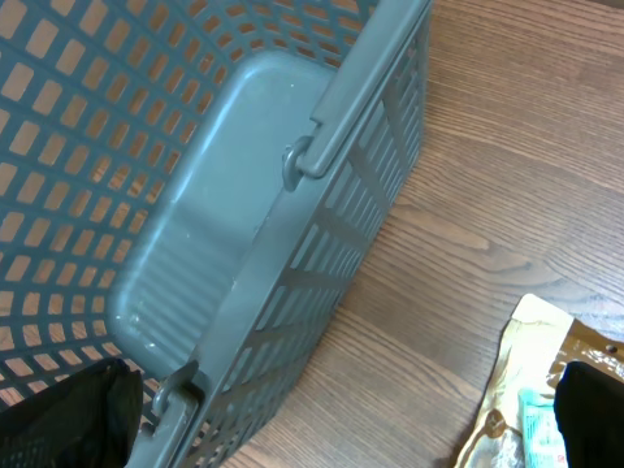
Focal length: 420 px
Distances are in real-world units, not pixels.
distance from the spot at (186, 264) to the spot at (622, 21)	49.4 cm
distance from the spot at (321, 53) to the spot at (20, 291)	35.3 cm
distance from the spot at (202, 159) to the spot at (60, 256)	17.1 cm
